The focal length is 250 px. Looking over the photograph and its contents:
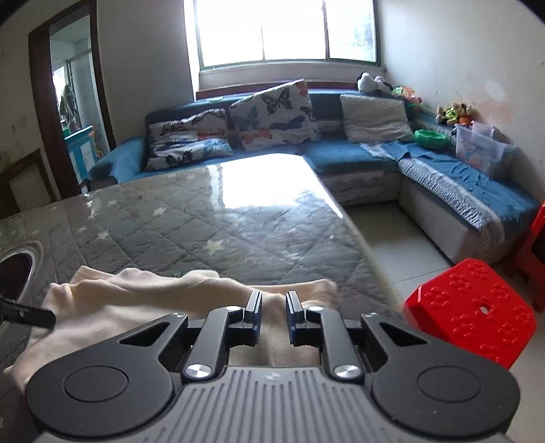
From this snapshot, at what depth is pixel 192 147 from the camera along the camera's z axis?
152.4cm

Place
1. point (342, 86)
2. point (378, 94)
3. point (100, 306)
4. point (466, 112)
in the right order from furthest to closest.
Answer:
point (342, 86) > point (378, 94) > point (466, 112) > point (100, 306)

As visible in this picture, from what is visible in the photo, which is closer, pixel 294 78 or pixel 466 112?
pixel 466 112

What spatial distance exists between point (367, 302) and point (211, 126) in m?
1.753

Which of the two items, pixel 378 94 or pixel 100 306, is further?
pixel 378 94

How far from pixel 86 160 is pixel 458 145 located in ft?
13.083

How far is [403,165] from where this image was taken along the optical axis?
132.9 centimetres

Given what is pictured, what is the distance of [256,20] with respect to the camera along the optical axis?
186.8cm

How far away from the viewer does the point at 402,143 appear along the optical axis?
1.548 m

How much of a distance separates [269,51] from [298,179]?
8.176 ft

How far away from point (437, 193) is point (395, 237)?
1.151 feet

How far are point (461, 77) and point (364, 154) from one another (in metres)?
1.133

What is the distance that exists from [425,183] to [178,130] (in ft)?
5.342

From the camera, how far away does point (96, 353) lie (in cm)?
5.5

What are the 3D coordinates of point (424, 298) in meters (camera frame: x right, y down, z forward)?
(0.290, 0.117, 0.414)

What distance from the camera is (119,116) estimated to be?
1647 mm

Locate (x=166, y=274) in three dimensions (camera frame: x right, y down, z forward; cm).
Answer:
(-11.1, 3.9, 24.4)

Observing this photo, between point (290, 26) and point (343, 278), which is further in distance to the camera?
point (290, 26)

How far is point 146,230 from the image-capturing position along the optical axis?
1.031 feet

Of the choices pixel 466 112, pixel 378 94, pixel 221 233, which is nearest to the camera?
pixel 221 233

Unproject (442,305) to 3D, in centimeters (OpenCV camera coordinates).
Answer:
(32.4, 13.0, 39.1)

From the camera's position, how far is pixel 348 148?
1553 millimetres

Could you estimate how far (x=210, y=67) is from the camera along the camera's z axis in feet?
6.892
